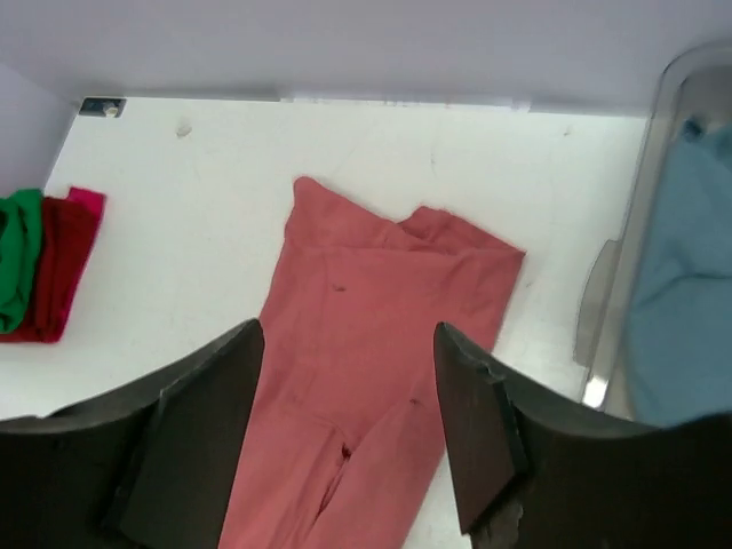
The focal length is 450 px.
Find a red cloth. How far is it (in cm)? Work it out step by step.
Position in the image: (72, 217)
Edge pixels: (31, 341), (78, 189)
Apparent span = sqrt((78 - 31)^2 + (341 - 189)^2) = 159 px
True span: about 22.2 cm
Distance from the camera = focal length * true span / apparent span = 450 * 22.2 / 159 = 62.8 cm
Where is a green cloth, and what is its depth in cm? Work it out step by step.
Position in the image: (21, 223)
Edge pixels: (21, 190), (21, 320)
Apparent span = 320 - 190 = 130 px
True span: about 17.3 cm
Distance from the camera = focal length * true span / apparent span = 450 * 17.3 / 130 = 59.9 cm
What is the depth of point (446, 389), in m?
0.133
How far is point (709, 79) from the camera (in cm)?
32.3
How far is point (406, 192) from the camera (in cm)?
45.6
